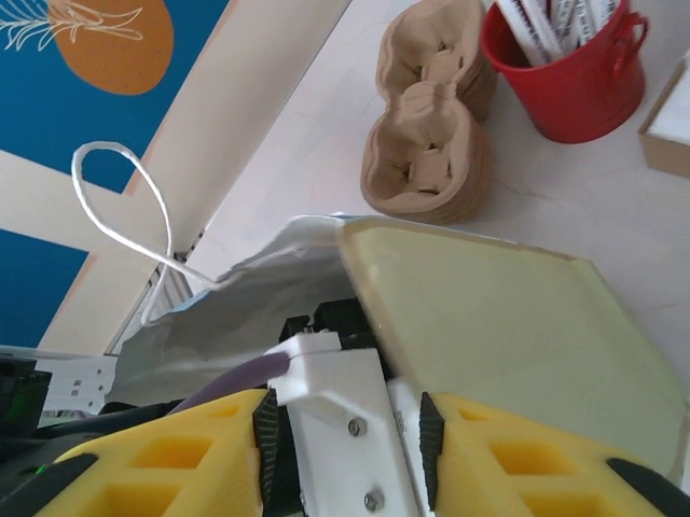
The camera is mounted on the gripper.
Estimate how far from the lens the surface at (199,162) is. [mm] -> Approximately 765mm
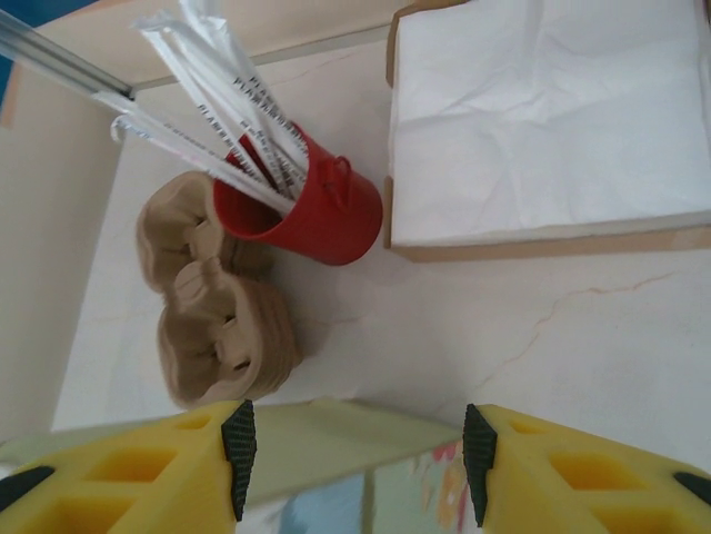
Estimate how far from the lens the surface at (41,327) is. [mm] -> Approximately 673mm
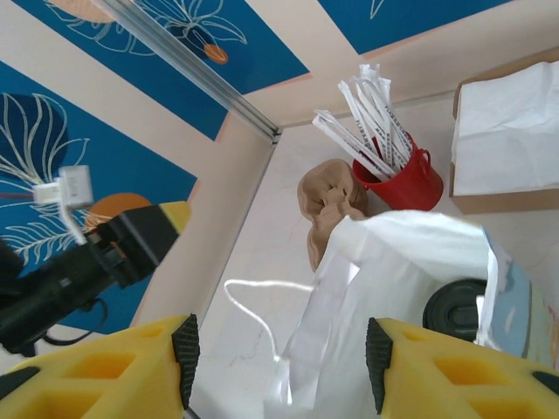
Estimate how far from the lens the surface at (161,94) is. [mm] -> Approximately 803mm
